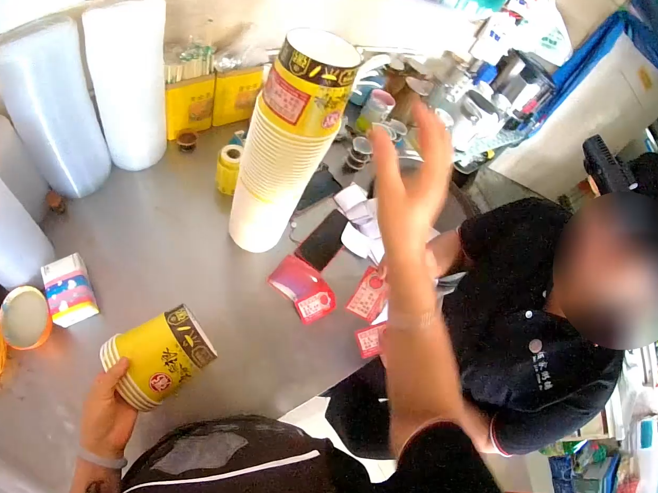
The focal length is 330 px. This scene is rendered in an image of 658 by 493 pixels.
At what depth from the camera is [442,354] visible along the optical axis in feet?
1.064

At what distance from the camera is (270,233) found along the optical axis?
63.2 cm

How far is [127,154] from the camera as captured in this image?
61.9 centimetres

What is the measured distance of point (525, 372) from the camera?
44.8cm

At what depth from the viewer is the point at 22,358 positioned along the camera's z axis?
16.59 inches

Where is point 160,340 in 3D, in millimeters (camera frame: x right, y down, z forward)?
(-202, 114, 343)

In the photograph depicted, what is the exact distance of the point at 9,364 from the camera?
0.403m

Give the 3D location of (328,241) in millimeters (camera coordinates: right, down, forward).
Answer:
(-1, -12, 743)

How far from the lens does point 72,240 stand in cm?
65.8

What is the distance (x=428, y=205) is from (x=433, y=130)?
7.1cm

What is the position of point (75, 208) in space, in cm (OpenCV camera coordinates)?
(-63.1, -11.2, 63.4)

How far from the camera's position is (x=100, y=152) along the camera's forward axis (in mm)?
564

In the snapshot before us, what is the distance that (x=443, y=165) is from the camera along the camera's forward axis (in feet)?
0.958

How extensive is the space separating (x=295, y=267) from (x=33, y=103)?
2.092ft

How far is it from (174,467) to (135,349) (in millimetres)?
162

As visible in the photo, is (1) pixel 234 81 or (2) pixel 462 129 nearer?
(1) pixel 234 81

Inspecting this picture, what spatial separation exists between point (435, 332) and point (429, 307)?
0.030 meters

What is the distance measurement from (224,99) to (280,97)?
1.520 ft

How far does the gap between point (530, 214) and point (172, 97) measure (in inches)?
30.62
